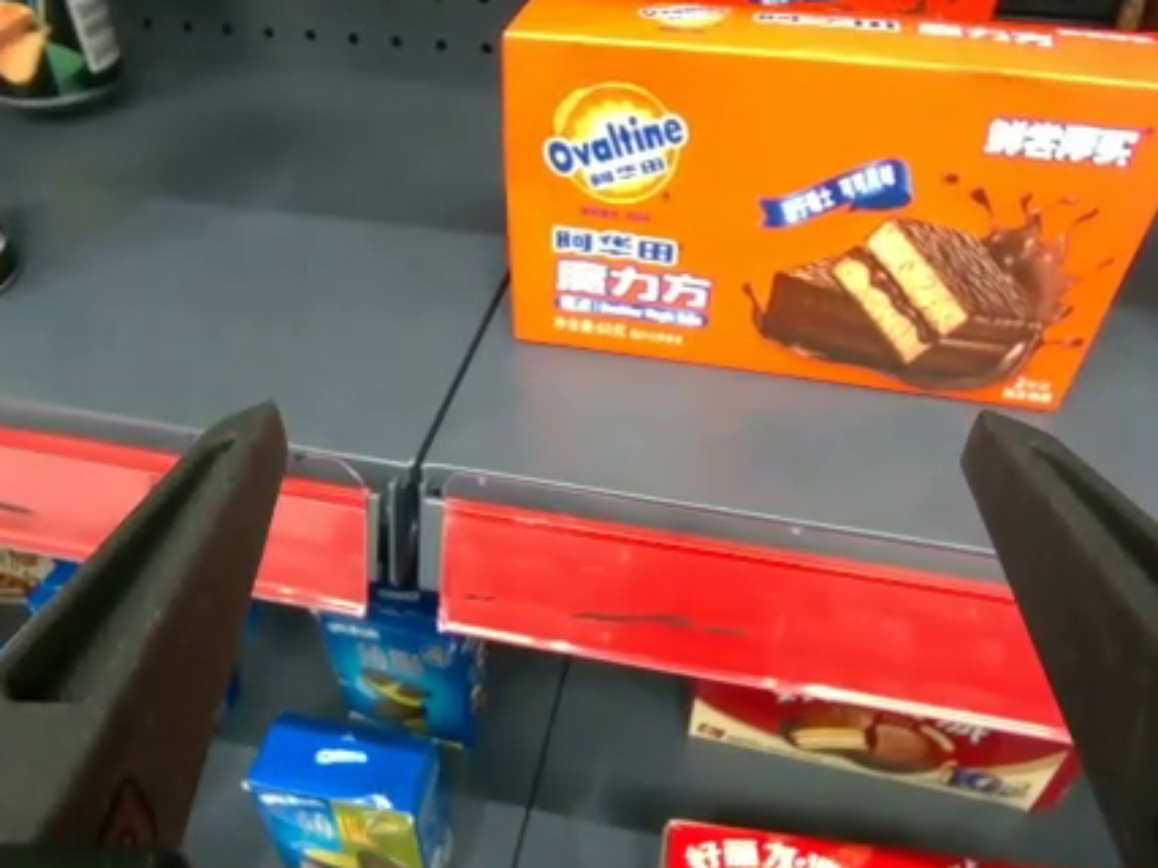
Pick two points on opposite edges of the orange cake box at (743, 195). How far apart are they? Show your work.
True size: about 17.2 cm
Edges: (508, 179), (1147, 224)
Size in pixels = sqrt((1147 - 508)^2 + (224 - 179)^2) = 641 px
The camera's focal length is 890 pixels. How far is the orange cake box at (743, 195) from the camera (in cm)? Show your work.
Depth = focal length * true size / size in pixels = 890 * 17.2 / 641 = 23.9 cm
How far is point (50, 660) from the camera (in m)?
0.078
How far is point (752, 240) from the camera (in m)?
0.255
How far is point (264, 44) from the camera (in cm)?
50.2
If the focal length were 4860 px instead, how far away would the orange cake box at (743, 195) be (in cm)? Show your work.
Depth = focal length * true size / size in pixels = 4860 * 17.2 / 641 = 130.4 cm
